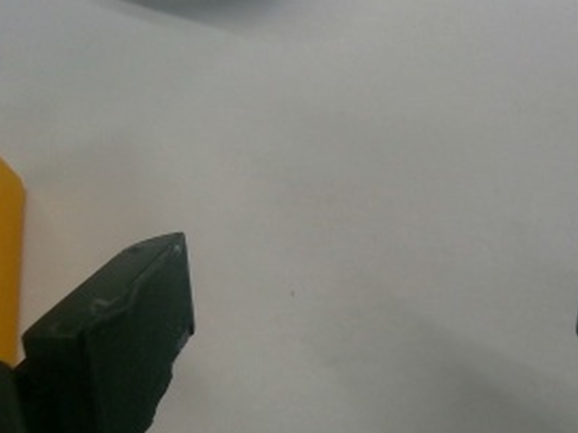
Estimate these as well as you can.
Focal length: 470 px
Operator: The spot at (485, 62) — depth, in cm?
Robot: 18.6 centimetres
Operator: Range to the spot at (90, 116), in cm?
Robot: 20.0 centimetres
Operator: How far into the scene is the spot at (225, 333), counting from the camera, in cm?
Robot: 14.1 centimetres
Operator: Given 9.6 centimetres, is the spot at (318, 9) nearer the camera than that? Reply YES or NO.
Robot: NO
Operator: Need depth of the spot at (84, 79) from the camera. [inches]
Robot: 8.4 inches
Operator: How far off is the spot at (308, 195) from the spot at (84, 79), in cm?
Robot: 11.8 centimetres
